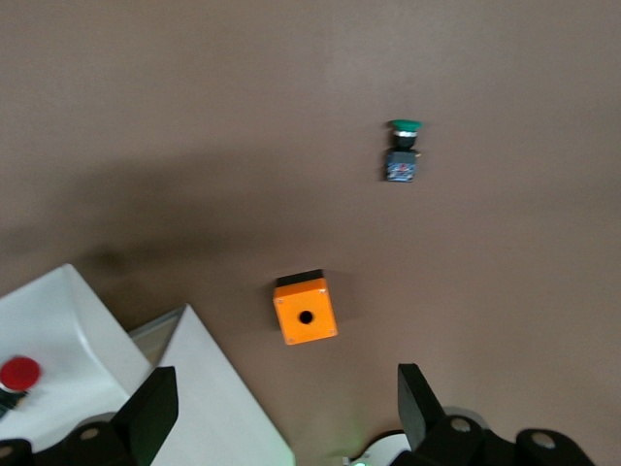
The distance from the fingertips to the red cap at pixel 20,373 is 40.1 cm.
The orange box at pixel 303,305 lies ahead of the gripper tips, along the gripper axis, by 34.2 cm.
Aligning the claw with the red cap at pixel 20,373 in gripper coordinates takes 30.5 cm to the left and 11.9 cm down.
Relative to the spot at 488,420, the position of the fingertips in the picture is higher.
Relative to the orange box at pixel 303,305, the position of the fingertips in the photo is lower.
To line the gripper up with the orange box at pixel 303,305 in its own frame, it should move 0.1 cm to the right and 7.7 cm down.
